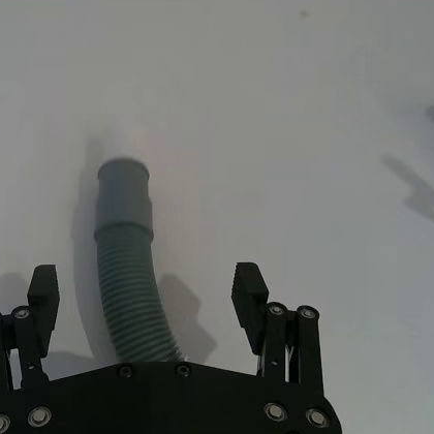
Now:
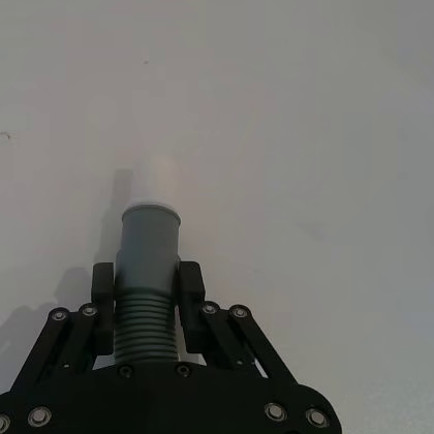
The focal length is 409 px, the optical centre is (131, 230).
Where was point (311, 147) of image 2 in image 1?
[254, 134]
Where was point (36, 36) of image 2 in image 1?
[22, 20]
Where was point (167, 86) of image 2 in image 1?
[137, 74]
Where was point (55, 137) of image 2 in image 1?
[35, 105]
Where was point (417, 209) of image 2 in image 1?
[335, 189]
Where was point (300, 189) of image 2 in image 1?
[244, 166]
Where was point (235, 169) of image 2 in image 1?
[191, 146]
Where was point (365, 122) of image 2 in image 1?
[298, 119]
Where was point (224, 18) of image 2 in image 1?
[189, 26]
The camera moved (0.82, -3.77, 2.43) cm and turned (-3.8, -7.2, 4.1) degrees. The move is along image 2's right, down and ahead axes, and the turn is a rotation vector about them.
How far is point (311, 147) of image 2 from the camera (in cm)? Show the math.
Match in image 1: (254, 134)
Lens distortion: small
With the camera's turn undone = (254, 134) rotated by (3.8, 7.2, -4.1) degrees = (307, 88)
Parallax in y = 88 - 147 = -59 px
Pixels from centre = 88 - 230 = -142 px
Depth = (focal length * move down - pixels from centre * move ahead) / parallax = (409 * (-3.77) - (-142) * 2.43) / (-59) = (-1541.93 - (-345.06)) / (-59) = -1196.87 / (-59) = 20.3 cm
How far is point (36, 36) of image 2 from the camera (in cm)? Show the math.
Match in image 1: (22, 20)
Lens distortion: small
With the camera's turn undone = (22, 20) rotated by (3.8, 7.2, -4.1) degrees = (57, -2)
Parallax in y = -2 - 36 = -38 px
Pixels from centre = -2 - 230 = -232 px
Depth = (focal length * move down - pixels from centre * move ahead) / parallax = (409 * (-3.77) - (-232) * 2.43) / (-38) = (-1541.93 - (-563.76)) / (-38) = -978.17 / (-38) = 25.7 cm
